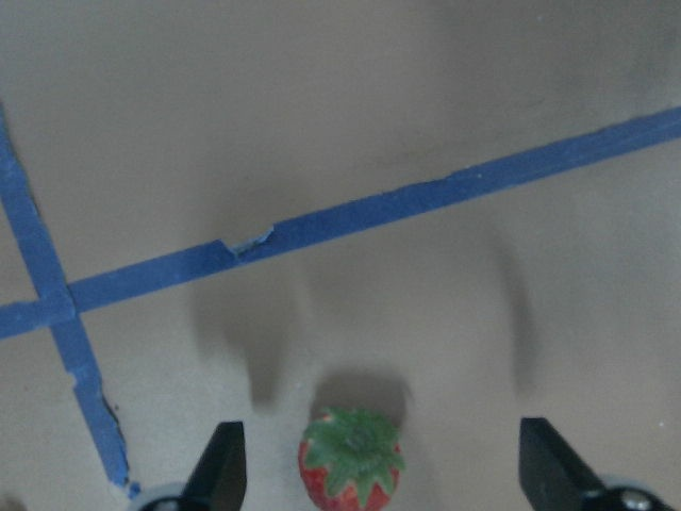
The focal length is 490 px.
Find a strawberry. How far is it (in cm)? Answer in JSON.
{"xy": [351, 462], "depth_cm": 14.2}
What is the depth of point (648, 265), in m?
0.168
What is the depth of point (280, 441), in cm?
16.5
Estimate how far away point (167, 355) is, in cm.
15.8
